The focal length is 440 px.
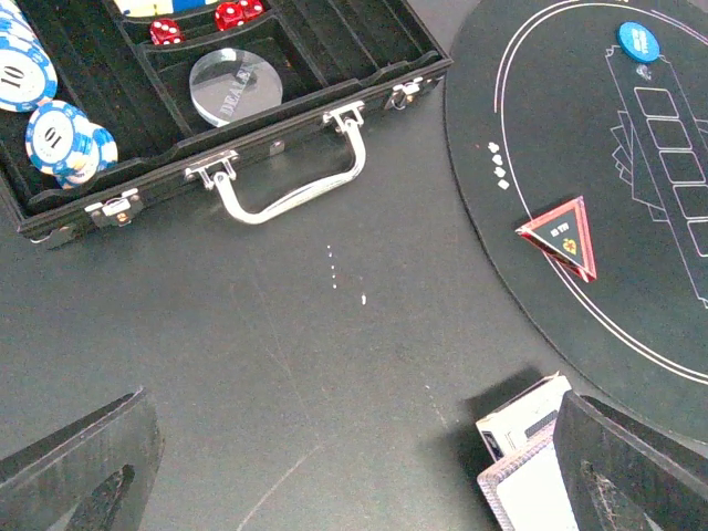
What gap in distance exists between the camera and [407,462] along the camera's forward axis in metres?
0.255

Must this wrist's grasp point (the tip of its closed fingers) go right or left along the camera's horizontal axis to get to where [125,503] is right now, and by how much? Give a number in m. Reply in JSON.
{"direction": "left", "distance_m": 0.044}

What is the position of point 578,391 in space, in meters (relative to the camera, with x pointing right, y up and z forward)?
(0.156, -0.085, 0.300)

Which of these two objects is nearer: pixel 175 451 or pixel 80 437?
pixel 80 437

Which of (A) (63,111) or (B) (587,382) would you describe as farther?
(B) (587,382)

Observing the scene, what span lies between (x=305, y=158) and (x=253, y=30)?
98mm

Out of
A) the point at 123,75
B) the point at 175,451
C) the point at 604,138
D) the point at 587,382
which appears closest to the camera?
the point at 175,451

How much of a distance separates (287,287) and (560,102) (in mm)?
300

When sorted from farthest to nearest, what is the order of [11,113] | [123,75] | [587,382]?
[587,382] → [123,75] → [11,113]

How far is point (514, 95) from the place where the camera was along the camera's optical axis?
371 millimetres

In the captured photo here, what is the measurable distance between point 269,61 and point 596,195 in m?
0.282

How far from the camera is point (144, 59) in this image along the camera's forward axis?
0.865 ft

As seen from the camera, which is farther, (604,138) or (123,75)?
(604,138)

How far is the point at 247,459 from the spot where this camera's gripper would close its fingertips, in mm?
165

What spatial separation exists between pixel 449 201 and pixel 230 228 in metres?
0.158

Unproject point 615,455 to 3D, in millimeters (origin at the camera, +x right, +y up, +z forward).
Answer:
(45, -32, 73)

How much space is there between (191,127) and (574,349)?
302mm

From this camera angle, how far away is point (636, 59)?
43.2cm

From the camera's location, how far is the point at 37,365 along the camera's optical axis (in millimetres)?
221

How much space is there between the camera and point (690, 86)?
0.444 m

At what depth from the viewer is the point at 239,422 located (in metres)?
0.238

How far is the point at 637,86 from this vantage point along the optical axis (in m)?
0.420

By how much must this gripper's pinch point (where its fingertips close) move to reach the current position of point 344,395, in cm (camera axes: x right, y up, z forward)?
(-0.7, -4.2, 16.2)

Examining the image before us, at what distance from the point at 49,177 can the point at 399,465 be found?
258mm

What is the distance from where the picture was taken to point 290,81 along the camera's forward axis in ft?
1.008

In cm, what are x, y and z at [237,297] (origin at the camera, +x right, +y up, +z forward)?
(-7.0, -1.7, 25.9)

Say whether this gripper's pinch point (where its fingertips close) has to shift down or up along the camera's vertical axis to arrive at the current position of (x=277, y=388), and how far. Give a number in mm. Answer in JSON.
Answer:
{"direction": "down", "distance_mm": 36}
